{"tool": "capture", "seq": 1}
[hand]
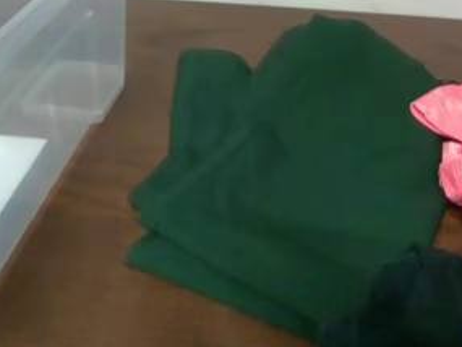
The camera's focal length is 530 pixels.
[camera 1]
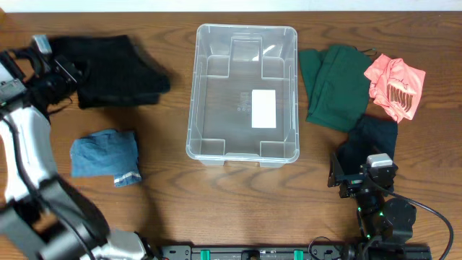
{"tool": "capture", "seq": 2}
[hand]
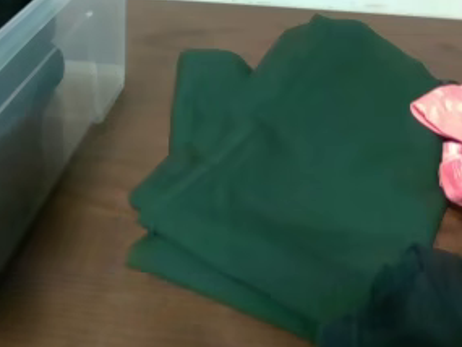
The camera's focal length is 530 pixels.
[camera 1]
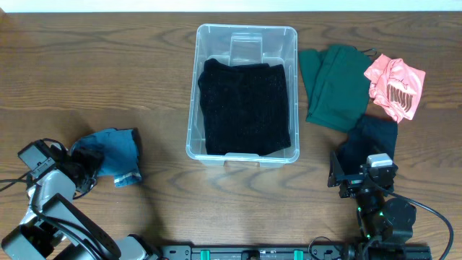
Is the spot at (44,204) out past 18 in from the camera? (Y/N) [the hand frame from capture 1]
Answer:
N.
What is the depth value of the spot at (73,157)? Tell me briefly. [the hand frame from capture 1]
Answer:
15.1 in.
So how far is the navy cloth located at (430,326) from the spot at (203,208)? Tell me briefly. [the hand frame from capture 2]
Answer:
roughly 5.1 in
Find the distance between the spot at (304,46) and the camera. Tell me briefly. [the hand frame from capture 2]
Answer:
15.6 in or so.
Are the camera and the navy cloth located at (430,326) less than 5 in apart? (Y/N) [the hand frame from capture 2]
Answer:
N.
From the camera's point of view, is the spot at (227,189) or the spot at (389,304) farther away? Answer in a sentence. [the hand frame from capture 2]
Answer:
The spot at (227,189), it's more distant.
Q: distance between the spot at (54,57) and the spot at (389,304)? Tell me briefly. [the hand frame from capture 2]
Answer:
8.9 in or so.
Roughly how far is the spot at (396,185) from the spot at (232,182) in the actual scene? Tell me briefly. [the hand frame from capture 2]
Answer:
4.1 in or so.
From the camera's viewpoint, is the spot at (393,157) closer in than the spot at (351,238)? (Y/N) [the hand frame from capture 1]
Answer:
N.
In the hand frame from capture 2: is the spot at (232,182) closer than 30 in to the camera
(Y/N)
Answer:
Y.
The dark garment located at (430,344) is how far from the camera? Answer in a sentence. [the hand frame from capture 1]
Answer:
The camera is 8.9 in from the dark garment located at (430,344).
